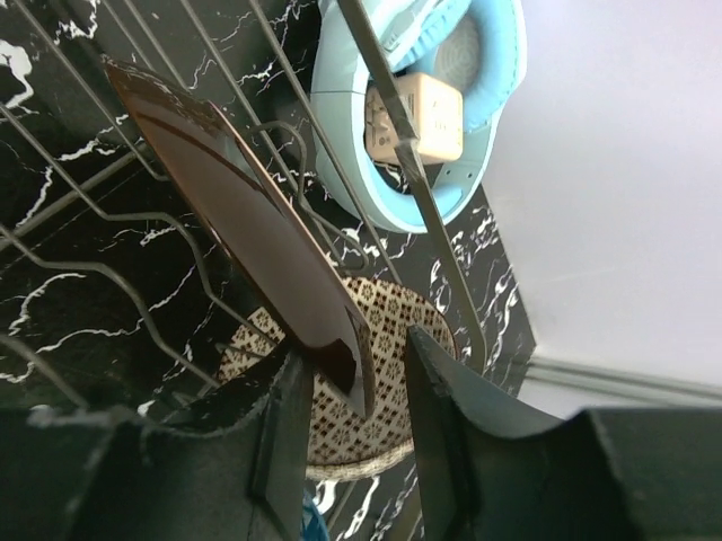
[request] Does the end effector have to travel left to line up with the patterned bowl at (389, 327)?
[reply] No.
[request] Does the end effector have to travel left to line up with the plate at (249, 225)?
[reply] Yes.
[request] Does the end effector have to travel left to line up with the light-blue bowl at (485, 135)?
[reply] No.
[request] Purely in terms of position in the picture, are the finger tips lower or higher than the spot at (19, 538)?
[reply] Higher.
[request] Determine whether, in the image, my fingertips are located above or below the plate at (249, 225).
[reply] Below.
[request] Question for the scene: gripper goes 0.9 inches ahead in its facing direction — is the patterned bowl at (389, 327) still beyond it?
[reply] Yes.
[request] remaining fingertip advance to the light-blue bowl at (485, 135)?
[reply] 24.8 centimeters forward.
